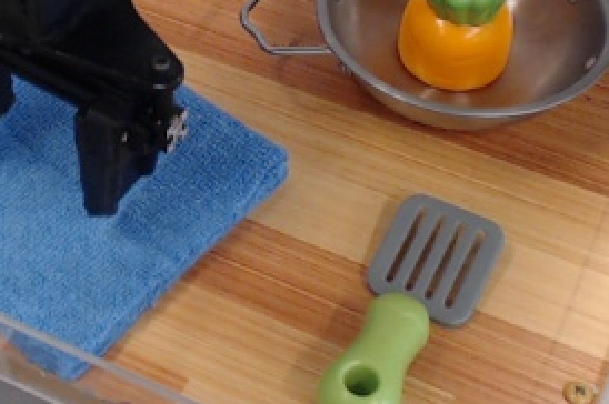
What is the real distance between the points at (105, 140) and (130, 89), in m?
0.016
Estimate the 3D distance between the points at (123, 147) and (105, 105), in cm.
1.4
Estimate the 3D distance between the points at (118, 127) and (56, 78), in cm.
2.9
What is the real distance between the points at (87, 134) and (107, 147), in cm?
0.7
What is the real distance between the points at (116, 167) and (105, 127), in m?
0.017
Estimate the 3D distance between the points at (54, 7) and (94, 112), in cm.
3.1
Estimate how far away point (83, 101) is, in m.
0.391
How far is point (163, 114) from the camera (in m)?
0.376
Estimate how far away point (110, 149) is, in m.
0.380
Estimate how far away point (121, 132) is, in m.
0.377
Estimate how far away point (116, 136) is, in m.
0.376
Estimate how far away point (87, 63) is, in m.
0.370
